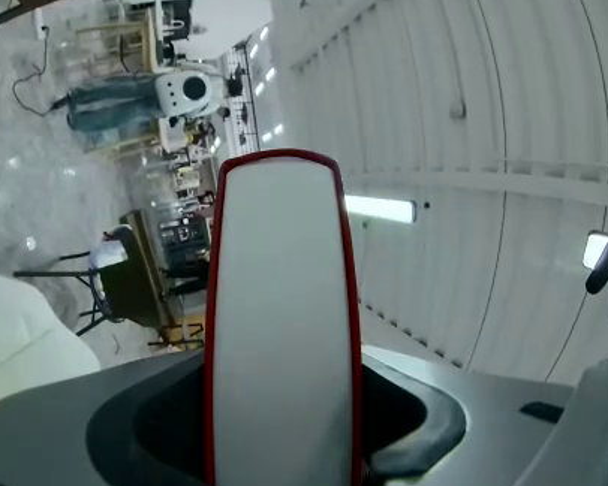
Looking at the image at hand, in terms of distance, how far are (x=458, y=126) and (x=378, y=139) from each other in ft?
2.850

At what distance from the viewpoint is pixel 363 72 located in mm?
2031

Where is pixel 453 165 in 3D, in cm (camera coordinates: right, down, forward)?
(117.1, -58.9, 156.6)

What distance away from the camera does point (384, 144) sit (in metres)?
2.106

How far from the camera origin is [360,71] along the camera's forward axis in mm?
2063

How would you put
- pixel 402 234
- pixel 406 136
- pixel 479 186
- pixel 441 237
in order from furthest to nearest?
1. pixel 402 234
2. pixel 441 237
3. pixel 406 136
4. pixel 479 186

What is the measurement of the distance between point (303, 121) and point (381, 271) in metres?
2.645

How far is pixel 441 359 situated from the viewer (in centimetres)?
243.9

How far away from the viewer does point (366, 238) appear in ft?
12.196

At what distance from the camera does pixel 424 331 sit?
273.7 centimetres

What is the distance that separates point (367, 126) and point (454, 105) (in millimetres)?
1014

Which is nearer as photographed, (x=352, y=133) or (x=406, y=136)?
(x=406, y=136)

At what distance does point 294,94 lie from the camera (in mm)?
3150

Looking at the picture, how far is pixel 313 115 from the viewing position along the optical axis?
9.938 ft

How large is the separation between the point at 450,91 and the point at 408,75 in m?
0.441

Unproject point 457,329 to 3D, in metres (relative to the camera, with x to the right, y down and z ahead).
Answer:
(1.733, 0.981, 2.261)

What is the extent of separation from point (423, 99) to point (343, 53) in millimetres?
1279

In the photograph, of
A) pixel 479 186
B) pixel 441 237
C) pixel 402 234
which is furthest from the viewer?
pixel 402 234

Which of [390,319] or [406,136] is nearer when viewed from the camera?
[406,136]

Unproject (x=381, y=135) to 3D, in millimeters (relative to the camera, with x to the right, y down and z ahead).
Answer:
(793, -1074, 2108)

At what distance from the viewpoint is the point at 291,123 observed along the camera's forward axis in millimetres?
3358

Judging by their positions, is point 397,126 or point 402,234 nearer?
point 397,126

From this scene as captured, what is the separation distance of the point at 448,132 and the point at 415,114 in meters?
0.348
